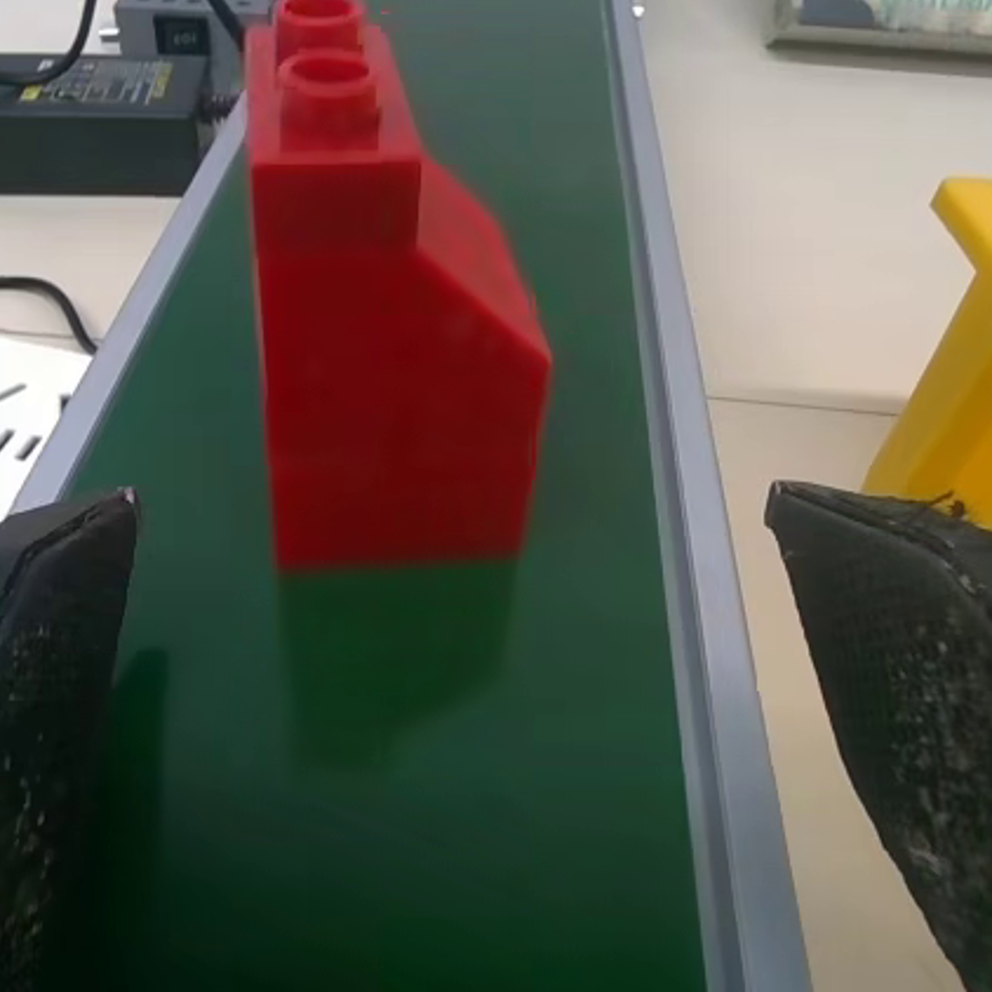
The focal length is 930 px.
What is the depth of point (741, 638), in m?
0.114
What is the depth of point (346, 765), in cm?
9.9
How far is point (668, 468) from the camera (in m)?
0.136
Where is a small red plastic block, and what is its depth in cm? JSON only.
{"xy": [384, 285], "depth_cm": 9.6}
